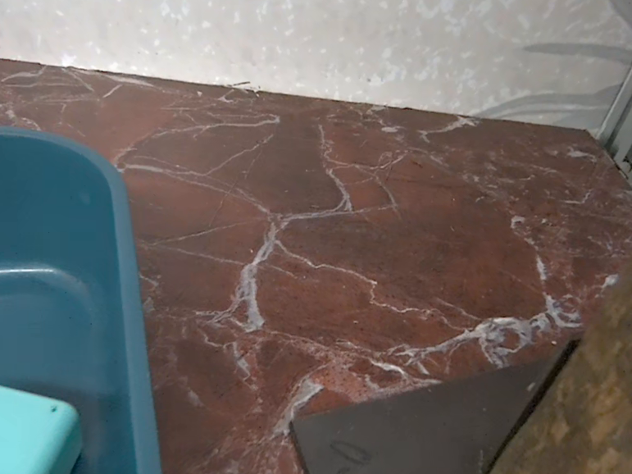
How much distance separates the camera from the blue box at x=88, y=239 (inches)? 9.2 in
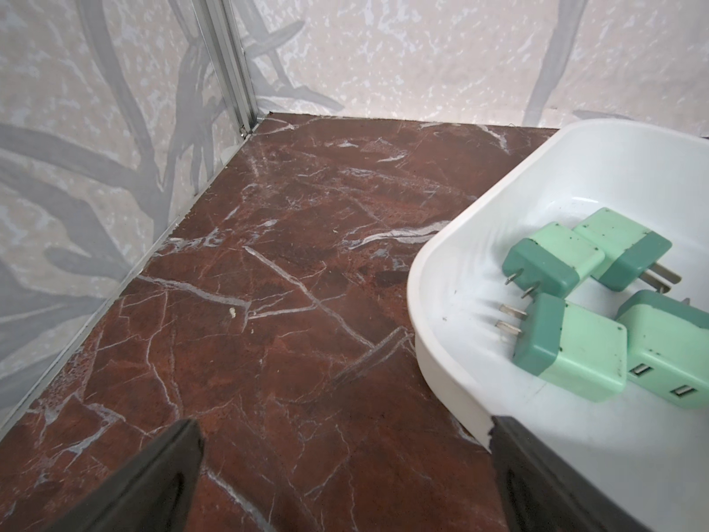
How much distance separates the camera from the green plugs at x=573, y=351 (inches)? 6.3 in
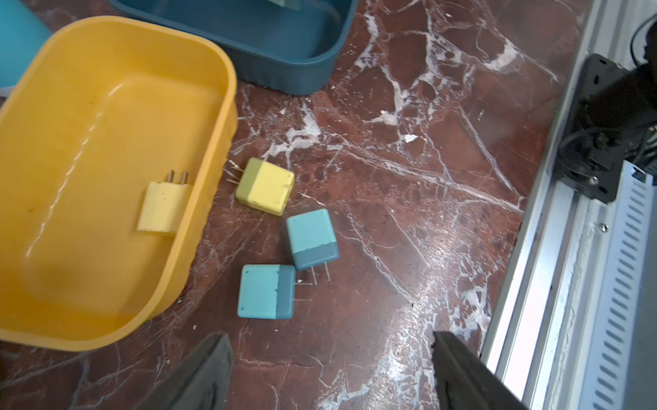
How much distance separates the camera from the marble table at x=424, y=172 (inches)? 11.9 in
